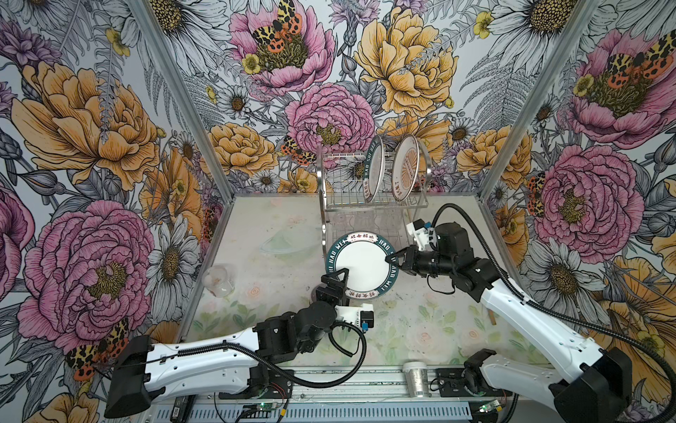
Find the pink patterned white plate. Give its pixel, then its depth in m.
(404, 177), 0.859 m
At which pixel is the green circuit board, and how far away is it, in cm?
(263, 406), 71.6 cm
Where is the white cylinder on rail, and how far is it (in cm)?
(417, 379), 72.3 cm
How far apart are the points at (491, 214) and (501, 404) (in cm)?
78.1
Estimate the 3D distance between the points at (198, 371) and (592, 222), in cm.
101.0
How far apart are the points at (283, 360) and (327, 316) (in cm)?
12.8
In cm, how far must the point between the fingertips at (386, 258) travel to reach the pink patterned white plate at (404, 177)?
27.4
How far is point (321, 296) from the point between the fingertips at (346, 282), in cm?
10.4
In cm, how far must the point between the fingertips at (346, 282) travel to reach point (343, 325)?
13.7
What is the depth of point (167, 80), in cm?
85.2
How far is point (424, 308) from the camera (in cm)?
90.0
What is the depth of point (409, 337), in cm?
84.0
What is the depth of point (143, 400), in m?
0.44
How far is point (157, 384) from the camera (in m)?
0.44
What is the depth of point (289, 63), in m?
0.86
